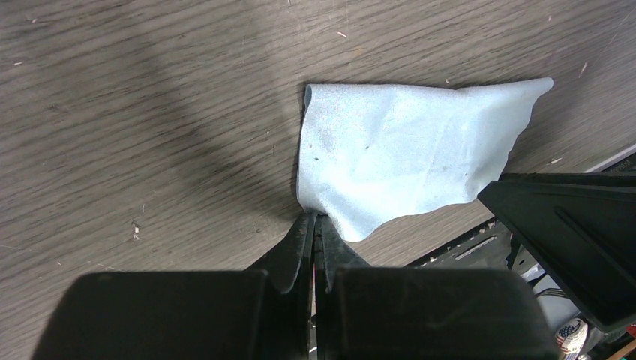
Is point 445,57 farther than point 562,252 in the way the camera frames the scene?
No

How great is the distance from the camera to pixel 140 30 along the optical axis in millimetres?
84

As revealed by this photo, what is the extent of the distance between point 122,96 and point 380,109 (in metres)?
0.089

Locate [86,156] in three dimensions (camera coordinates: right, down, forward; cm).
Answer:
(-6.9, -0.8, 9.6)

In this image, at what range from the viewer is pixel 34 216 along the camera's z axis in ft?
0.325

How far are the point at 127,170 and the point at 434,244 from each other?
0.186 metres

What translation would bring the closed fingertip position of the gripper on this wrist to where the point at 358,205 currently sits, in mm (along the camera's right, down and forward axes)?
(22, -6, 8)

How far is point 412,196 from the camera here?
173 millimetres

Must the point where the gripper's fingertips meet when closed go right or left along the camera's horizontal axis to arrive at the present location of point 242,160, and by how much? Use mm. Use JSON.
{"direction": "left", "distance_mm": 25}

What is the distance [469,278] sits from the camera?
0.112 feet

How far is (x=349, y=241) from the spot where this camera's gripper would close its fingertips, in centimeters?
3.6

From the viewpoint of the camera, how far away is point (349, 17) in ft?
0.347

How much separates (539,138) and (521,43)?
77 millimetres

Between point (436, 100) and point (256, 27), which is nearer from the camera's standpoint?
point (256, 27)

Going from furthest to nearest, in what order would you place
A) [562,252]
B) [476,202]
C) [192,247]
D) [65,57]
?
1. [476,202]
2. [562,252]
3. [192,247]
4. [65,57]

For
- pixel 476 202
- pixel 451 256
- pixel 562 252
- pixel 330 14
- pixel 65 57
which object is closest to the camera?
pixel 65 57

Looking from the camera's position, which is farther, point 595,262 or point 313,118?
point 595,262

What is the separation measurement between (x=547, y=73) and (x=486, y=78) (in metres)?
0.045

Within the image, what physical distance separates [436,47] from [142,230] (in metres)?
0.132

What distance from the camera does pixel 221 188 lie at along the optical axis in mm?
122

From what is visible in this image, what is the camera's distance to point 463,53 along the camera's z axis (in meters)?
0.135

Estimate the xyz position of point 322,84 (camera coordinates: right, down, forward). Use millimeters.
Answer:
(2, -35, 115)

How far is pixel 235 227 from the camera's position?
0.135 metres

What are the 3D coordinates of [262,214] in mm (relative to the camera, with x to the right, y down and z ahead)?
(-23, 14, 138)

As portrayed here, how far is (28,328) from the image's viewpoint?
0.396 feet

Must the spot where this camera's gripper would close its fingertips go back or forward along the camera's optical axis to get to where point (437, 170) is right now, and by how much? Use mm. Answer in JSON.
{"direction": "forward", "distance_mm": 20}

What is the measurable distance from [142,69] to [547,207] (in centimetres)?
18.8
